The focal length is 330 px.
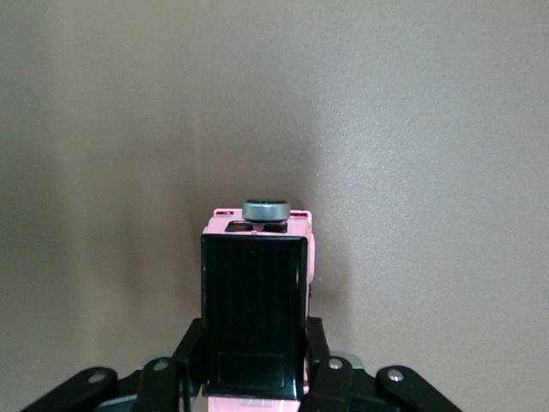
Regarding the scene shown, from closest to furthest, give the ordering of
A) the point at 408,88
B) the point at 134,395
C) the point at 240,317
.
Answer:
the point at 134,395 < the point at 240,317 < the point at 408,88

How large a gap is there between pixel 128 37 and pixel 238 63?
5.9cm

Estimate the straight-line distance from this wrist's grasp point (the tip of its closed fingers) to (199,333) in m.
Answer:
0.034

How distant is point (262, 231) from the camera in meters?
0.132

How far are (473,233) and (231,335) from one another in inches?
5.22

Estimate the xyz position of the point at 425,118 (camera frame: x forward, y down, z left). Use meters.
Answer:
(0.167, -0.046, -0.075)

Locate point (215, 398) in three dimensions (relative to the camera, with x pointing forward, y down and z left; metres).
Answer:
(0.137, 0.079, 0.026)

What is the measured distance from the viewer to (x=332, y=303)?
181mm

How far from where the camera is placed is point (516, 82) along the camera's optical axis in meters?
0.163

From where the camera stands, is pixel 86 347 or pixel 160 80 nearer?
pixel 160 80

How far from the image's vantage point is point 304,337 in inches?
5.17

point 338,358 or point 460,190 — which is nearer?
point 338,358

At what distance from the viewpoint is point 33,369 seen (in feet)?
0.642

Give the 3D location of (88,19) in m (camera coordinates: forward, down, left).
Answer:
(0.170, -0.098, 0.097)

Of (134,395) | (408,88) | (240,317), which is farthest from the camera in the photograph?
(408,88)

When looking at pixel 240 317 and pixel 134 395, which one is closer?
pixel 134 395

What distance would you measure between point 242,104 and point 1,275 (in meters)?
0.169

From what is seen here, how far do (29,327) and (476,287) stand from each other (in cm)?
25.3

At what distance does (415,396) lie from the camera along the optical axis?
0.096 metres

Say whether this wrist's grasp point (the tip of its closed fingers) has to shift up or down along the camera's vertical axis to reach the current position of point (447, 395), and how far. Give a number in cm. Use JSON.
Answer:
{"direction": "down", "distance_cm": 4.1}

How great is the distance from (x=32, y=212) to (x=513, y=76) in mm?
263

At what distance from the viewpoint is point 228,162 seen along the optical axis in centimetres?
17.5

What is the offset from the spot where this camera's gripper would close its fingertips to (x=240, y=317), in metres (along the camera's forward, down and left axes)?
(-0.035, -0.021, 0.004)

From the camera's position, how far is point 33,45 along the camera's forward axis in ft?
0.569

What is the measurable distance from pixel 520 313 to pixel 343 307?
9.4cm

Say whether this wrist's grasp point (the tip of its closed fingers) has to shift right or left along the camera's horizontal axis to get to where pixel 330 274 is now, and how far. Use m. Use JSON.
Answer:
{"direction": "right", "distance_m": 0.039}

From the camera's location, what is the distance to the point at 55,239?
0.185 m
